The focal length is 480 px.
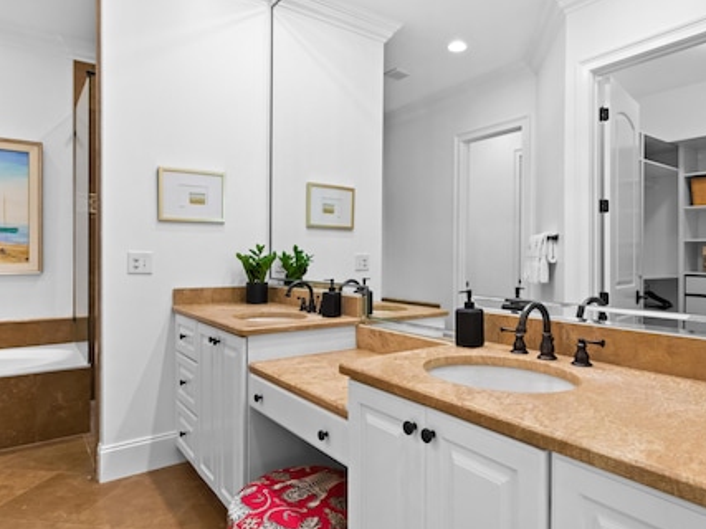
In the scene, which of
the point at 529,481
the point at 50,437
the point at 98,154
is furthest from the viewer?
the point at 50,437

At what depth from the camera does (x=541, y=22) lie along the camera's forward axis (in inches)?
52.9

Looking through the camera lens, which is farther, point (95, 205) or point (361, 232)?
point (95, 205)

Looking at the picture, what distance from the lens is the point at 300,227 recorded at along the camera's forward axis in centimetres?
261

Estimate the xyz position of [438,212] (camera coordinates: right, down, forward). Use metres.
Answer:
(0.30, -0.18, 1.67)

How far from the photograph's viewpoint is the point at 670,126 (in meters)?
1.02

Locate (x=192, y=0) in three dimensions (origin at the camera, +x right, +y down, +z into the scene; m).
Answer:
(-0.87, -1.44, 2.67)

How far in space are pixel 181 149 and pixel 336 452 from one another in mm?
1932

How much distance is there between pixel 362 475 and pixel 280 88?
224 centimetres

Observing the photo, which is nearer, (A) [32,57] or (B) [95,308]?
(B) [95,308]

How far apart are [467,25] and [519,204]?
69 cm

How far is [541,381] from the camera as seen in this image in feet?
4.05

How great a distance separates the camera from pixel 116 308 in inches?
98.2

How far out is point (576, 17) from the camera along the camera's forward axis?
1.24 meters

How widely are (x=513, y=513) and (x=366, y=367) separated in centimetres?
47

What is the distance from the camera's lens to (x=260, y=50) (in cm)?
285

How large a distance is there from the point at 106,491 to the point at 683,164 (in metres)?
2.65

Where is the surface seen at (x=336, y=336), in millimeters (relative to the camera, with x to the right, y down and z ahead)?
(-64, 304, 2067)

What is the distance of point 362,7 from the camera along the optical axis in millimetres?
2169

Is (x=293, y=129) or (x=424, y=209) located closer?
(x=424, y=209)

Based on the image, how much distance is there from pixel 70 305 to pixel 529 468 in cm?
367

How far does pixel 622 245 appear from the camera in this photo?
3.79 feet

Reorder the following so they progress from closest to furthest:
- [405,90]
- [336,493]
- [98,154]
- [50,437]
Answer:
[336,493] → [405,90] → [98,154] → [50,437]
